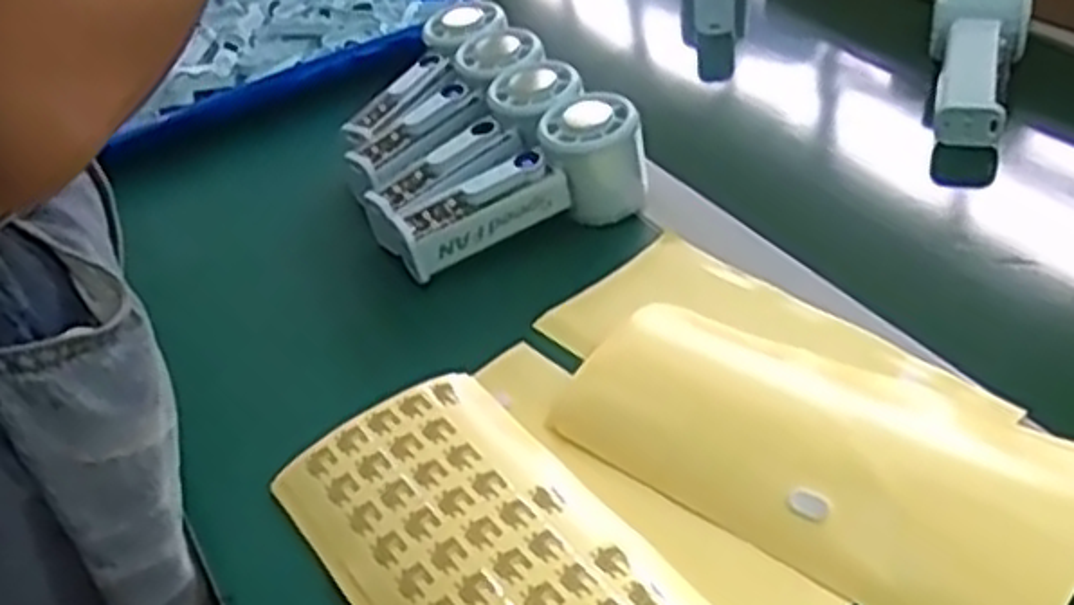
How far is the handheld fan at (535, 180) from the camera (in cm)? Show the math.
Edge pixels: (391, 224), (643, 144)
Physical size ≈ 15.2 cm
Apparent size = √((643 − 391)² + (224 − 144)²) = 264 px
Focal length ≈ 1090 px
Depth = focal length × physical size / apparent size = 1090 × 15.2 / 264 = 62.8 cm
